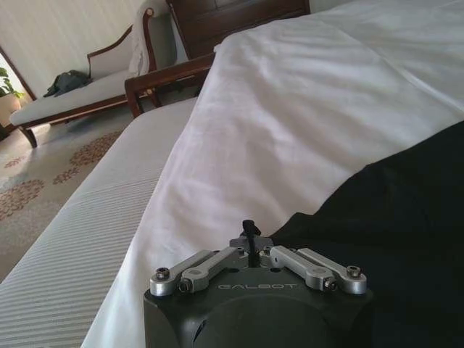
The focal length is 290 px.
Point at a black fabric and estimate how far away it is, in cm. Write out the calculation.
Pixel: (71, 80)
Endpoints: (47, 89), (85, 74)
Size in the image = √((85 − 47)² + (89 − 74)²) = 41 px
Actual size ≈ 44.1 cm
Depth = focal length × actual size ÷ size in the image = 290 × 44.1 ÷ 41 = 311.9 cm
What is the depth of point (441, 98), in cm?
34.4
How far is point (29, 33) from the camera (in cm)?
307.8
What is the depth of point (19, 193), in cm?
215.5
